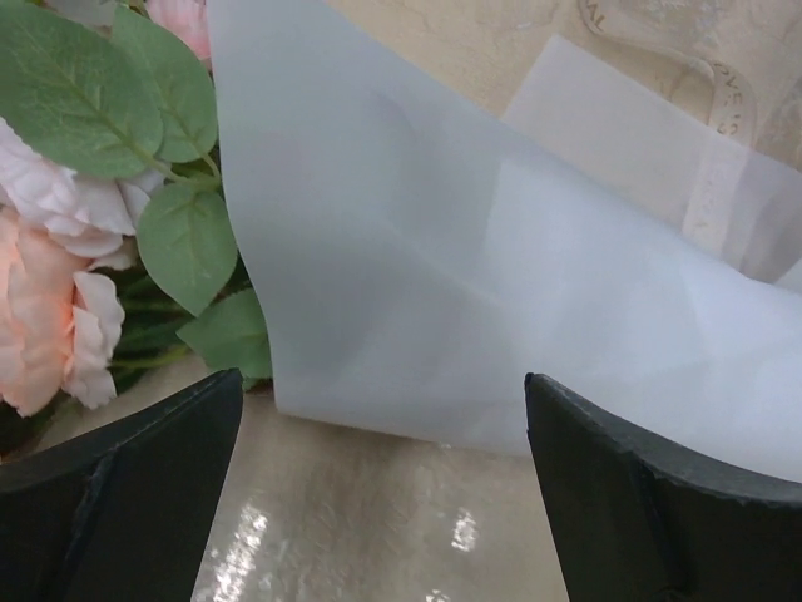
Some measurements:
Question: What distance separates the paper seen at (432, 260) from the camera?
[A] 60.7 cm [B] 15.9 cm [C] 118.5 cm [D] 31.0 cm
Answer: B

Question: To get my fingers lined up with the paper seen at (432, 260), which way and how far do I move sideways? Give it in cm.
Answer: 1.6 cm right

